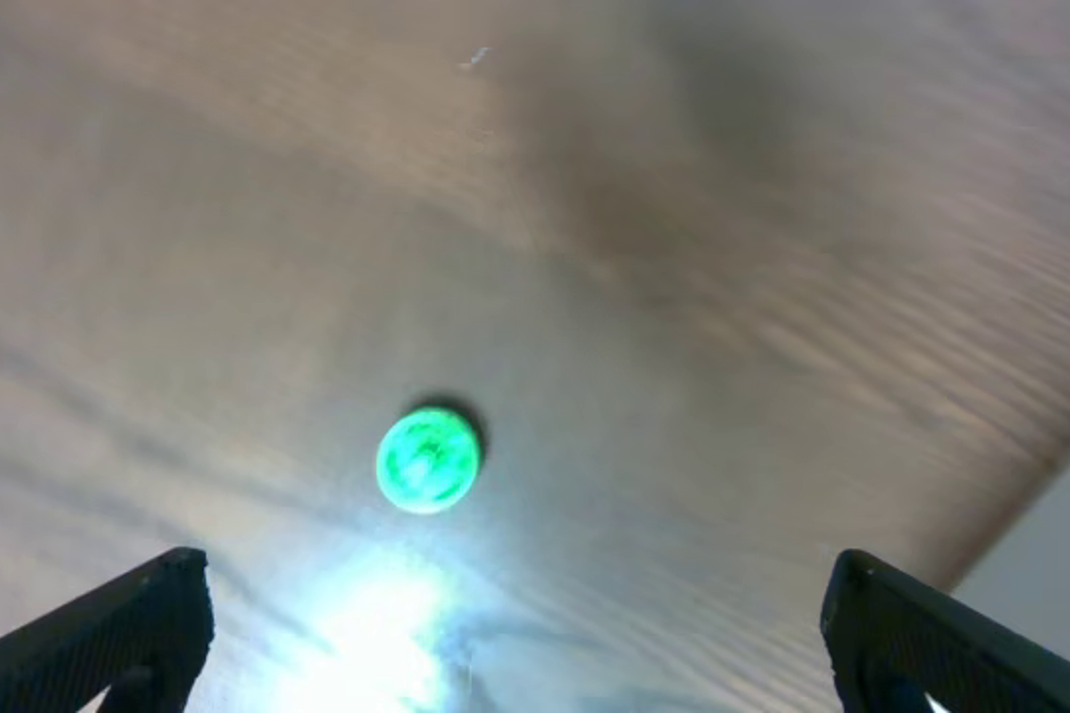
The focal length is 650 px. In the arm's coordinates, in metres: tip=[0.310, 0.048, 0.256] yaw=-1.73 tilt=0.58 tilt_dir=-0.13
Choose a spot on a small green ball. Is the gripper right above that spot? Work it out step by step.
Small green ball: pixel (428, 460)
Spot straight below the gripper: (515, 477)
Gap right in the picture ~ -0.045 m
Gap up in the picture ~ 0.009 m
Picture right, in the arm's axes = (cos(yaw), sin(yaw)) = (cos(-1.73), sin(-1.73)) = (-0.159, -0.987)
Picture up, in the arm's axes = (-sin(yaw), cos(yaw)) = (0.987, -0.159)
Move = gap right * picture right + gap up * picture up = -0.045 * (-0.159, -0.987) + 0.009 * (0.987, -0.159) = (0.016, 0.043) m
Goal = tip + move = (0.310, 0.048) + (0.016, 0.043) = (0.326, 0.091) m
Length of the move = sqrt(0.016**2 + 0.043**2) = 0.046 m
Lined up (within 0.02 m)? 0.046 >= 0.02, so no
